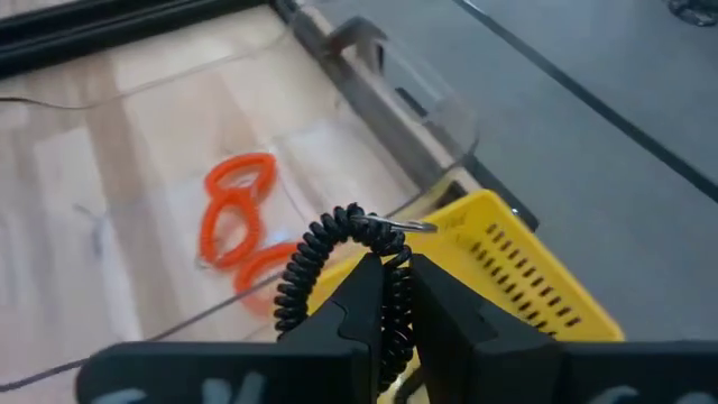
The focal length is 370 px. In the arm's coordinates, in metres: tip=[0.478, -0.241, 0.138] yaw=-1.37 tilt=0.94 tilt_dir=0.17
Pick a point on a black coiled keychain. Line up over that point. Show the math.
Black coiled keychain: at (309, 264)
Going straight down, the gripper lands at: (367, 359)
Offset right in the image ≈ -0.027 m
Offset up in the image ≈ 0.002 m
Image right, in the arm's axes = (cos(yaw), sin(yaw)) = (cos(-1.37), sin(-1.37)) = (0.199, -0.980)
Image up, in the arm's axes = (-sin(yaw), cos(yaw)) = (0.980, 0.199)
Move = offset right × image right + offset up × image up = -0.027 × (0.199, -0.980) + 0.002 × (0.980, 0.199) = (-0.003, 0.027) m
Target = tip + move = (0.478, -0.241) + (-0.003, 0.027) = (0.475, -0.214) m
Distance to move = √((-0.003)² + 0.027²) = 0.027 m
Lined up already (within 0.02 m)? 0.027 ≥ 0.02, so no
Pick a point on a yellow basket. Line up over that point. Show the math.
Yellow basket: at (527, 269)
Going straight down, the gripper lands at: (367, 359)
Offset right in the image ≈ 0.095 m
Offset up in the image ≈ 0.044 m
Image right, in the arm's axes = (cos(yaw), sin(yaw)) = (cos(-1.37), sin(-1.37)) = (0.199, -0.980)
Image up, in the arm's axes = (-sin(yaw), cos(yaw)) = (0.980, 0.199)
Move = offset right × image right + offset up × image up = 0.095 × (0.199, -0.980) + 0.044 × (0.980, 0.199) = (0.062, -0.084) m
Target = tip + move = (0.478, -0.241) + (0.062, -0.084) = (0.540, -0.325) m
Distance to move = √(0.062² + (-0.084)²) = 0.104 m
Lined up already (within 0.02 m)? 0.104 ≥ 0.02, so no
